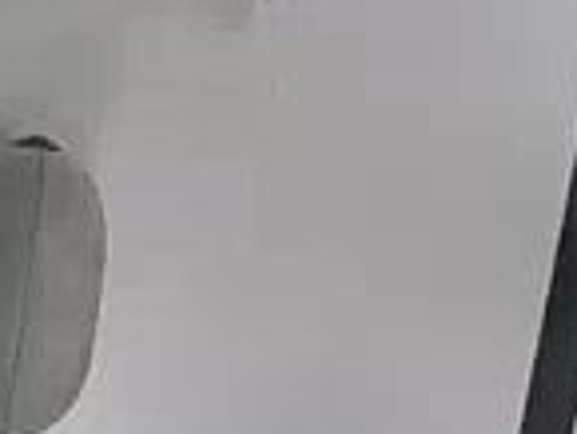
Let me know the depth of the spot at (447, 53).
14.6 inches
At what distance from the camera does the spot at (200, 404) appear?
11.9 inches
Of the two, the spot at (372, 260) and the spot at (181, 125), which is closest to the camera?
the spot at (181, 125)
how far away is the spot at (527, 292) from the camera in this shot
17.5 inches
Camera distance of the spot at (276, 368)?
12.8 inches
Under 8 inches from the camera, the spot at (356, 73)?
no
